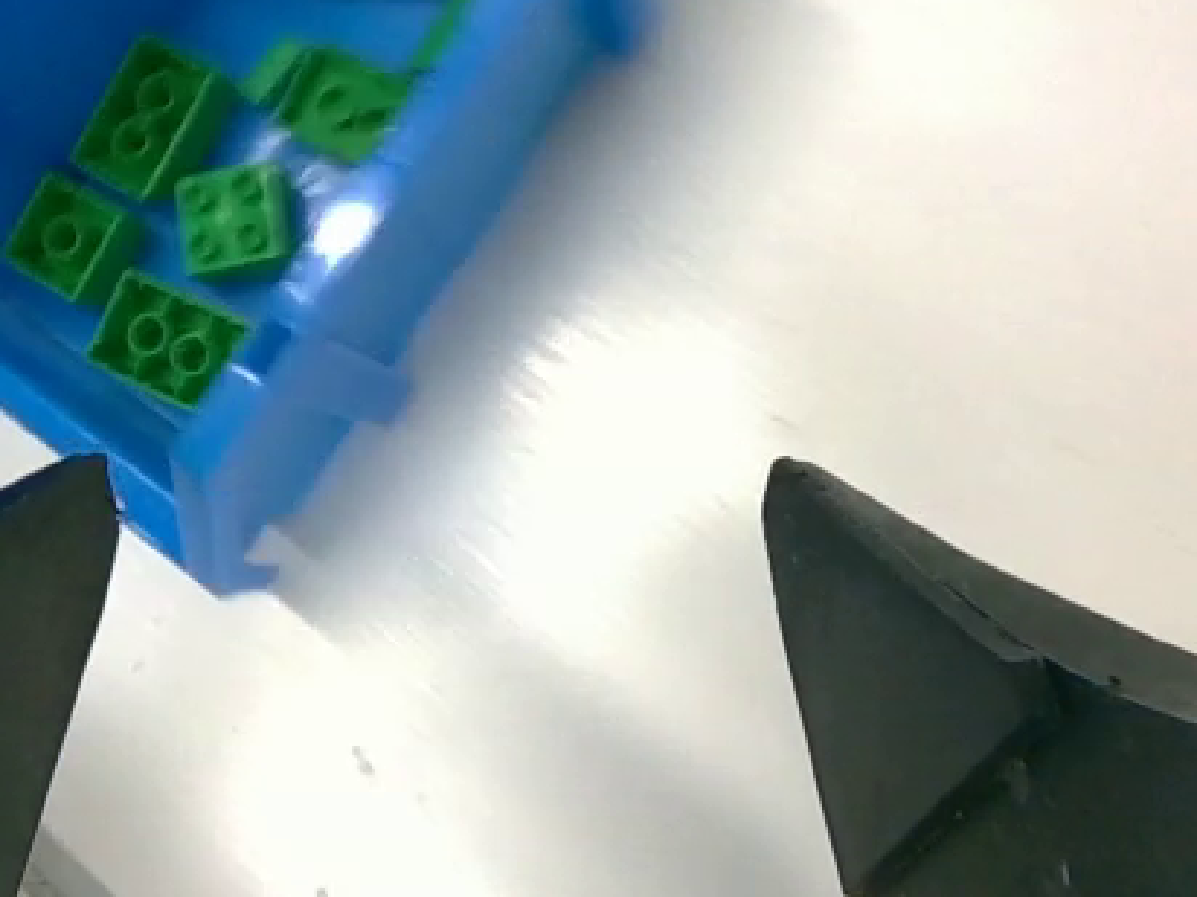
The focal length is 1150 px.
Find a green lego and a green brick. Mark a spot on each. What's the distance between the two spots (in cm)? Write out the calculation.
Green lego: pixel (158, 117), depth: about 36.2 cm
Green brick: pixel (158, 338), depth: about 35.8 cm
Gap in the image plane: about 7.0 cm
Depth gap = 36.2 - 35.8 = 0.4 cm
Straight-line distance = sqrt(gap in the image plane^2 + depth gap^2) = sqrt(7.0^2 + 0.4^2) = 7.0 cm
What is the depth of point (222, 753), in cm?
35.0
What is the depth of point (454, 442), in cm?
35.1
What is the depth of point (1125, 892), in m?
0.066
